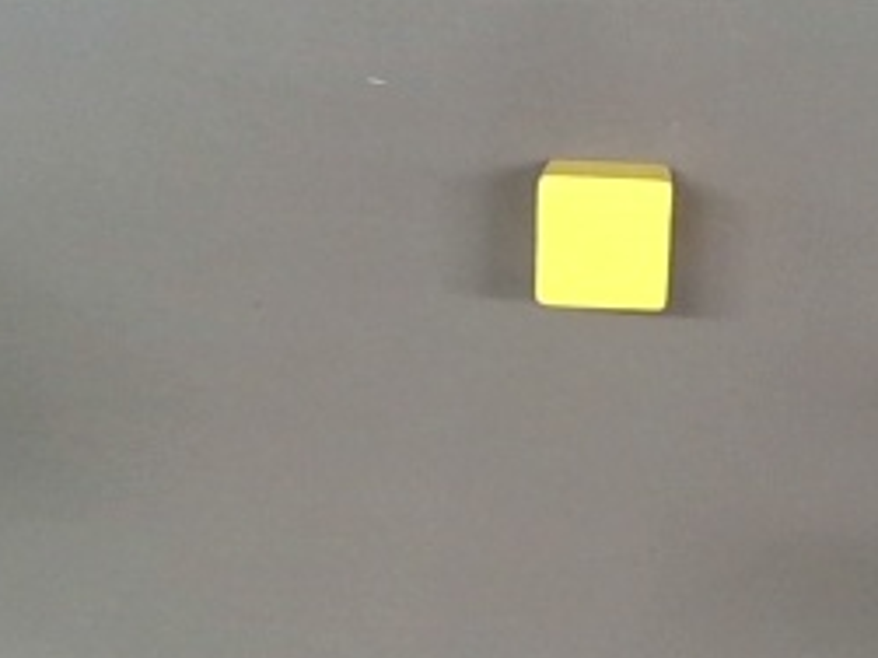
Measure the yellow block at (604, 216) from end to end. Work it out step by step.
Actual size ≈ 5.5 cm
Edges: (601, 306), (607, 162)
Size in pixels = sqrt((607 - 601)^2 + (306 - 162)^2) = 144 px
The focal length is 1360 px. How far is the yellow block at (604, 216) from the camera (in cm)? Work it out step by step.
Depth = focal length * actual size / size in pixels = 1360 * 5.5 / 144 = 51.9 cm
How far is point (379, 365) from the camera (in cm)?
58.0
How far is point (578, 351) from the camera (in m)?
0.571
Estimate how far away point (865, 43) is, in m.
0.530
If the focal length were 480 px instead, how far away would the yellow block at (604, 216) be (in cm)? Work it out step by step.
Depth = focal length * actual size / size in pixels = 480 * 5.5 / 144 = 18.3 cm
